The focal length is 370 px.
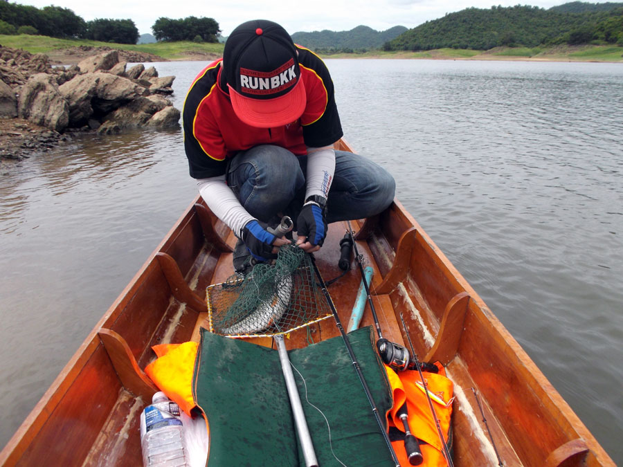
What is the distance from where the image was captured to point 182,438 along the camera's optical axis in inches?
73.7

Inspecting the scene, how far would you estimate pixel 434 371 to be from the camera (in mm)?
2299

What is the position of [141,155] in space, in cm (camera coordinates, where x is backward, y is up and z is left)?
(-1283, 273, 594)

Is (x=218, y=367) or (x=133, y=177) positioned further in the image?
(x=133, y=177)

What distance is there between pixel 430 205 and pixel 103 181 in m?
8.59

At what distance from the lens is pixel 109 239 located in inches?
269

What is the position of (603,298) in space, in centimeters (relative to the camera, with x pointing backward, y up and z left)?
(-490, -87, -389)

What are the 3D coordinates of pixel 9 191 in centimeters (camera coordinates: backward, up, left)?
(-938, 108, 771)

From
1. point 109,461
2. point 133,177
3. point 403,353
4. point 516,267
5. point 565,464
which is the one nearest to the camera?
point 565,464

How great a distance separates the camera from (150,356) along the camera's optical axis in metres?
2.46

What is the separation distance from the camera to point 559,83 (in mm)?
27750

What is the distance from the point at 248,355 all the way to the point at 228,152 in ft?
5.33

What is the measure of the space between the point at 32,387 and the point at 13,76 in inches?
802

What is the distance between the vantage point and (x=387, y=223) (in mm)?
3854

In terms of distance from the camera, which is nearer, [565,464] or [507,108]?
[565,464]

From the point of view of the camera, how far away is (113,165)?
11.7m

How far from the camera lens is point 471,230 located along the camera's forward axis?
268 inches

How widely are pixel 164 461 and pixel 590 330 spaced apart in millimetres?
4895

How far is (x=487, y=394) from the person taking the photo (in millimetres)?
2014

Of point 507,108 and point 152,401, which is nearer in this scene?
point 152,401

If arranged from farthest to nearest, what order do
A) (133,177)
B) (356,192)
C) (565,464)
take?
(133,177)
(356,192)
(565,464)

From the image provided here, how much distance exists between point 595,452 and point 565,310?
4164 mm

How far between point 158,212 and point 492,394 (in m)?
7.50
